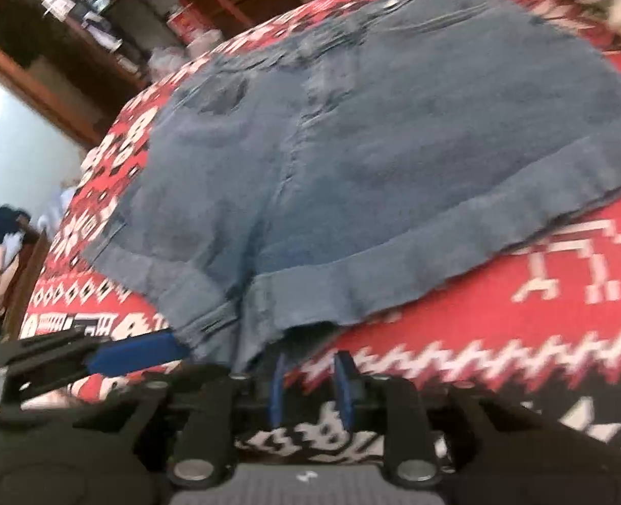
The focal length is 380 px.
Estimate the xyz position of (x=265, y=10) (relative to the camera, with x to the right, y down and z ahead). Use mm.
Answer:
(-214, -1182, 1569)

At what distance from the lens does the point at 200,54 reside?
5.737 feet

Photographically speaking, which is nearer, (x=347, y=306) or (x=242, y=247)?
(x=347, y=306)

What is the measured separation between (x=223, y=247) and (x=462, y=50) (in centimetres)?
23.4

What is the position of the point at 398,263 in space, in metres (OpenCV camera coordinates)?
(0.045, 0.006, 0.189)

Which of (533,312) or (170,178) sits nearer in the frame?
(533,312)

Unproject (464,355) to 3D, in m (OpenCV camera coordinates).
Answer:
(0.071, 0.047, 0.159)

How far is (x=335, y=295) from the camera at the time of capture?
0.633 ft

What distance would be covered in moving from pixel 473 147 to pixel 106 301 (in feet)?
1.149

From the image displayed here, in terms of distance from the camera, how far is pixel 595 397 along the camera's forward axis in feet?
0.386

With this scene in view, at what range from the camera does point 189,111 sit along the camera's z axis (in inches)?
15.76

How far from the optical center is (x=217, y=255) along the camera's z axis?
265mm

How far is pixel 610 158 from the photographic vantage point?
0.149 metres

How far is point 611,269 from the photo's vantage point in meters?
0.138

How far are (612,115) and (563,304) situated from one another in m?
0.121

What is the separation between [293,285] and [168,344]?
76mm

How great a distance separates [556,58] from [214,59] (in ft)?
1.363

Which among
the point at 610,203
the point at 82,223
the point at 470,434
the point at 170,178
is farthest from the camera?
the point at 82,223

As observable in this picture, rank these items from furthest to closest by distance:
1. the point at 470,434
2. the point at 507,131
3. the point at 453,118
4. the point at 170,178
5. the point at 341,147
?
1. the point at 170,178
2. the point at 341,147
3. the point at 453,118
4. the point at 507,131
5. the point at 470,434

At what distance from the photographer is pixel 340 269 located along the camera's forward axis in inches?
7.92

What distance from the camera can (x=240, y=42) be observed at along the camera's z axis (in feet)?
1.700

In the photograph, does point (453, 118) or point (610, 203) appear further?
point (453, 118)

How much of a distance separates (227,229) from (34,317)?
40.0 cm
